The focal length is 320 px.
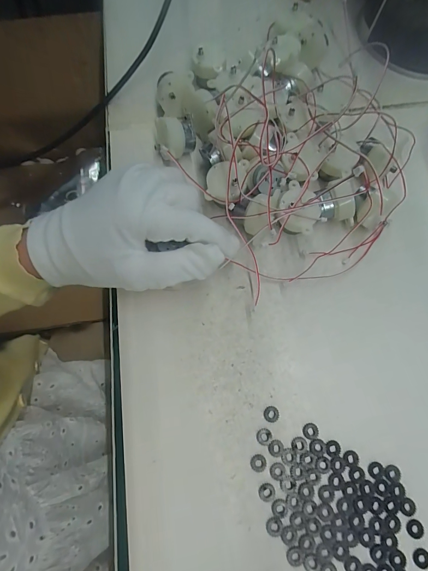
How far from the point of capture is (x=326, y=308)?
249mm

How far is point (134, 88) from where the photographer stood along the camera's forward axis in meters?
0.300

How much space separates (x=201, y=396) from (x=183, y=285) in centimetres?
8.3

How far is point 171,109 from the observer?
0.279 meters

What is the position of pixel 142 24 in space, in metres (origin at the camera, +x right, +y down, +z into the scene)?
(-0.056, -0.205, 0.248)

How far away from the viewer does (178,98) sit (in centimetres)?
27.0

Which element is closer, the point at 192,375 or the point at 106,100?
the point at 192,375

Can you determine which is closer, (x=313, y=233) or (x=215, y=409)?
(x=215, y=409)

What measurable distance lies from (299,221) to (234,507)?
20.2 cm

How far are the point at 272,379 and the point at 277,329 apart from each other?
0.037 meters

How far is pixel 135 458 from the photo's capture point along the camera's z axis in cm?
20.8

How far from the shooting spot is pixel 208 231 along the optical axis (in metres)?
0.219

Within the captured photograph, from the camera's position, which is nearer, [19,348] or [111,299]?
[111,299]

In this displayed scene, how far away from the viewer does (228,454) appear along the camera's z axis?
0.214 m

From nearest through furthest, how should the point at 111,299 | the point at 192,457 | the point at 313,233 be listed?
the point at 192,457 → the point at 111,299 → the point at 313,233

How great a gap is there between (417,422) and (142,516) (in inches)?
7.79

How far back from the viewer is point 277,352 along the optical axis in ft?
0.776

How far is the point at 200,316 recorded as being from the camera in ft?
0.787

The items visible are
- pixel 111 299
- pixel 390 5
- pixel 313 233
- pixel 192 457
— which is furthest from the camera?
pixel 390 5

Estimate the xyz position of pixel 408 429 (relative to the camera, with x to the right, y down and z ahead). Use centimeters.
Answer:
(13.7, 10.2, 22.4)

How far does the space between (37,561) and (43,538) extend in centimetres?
1.3

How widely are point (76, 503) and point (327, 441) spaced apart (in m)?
0.217

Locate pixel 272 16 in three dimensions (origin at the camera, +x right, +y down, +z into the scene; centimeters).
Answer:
(6.1, -28.0, 33.0)
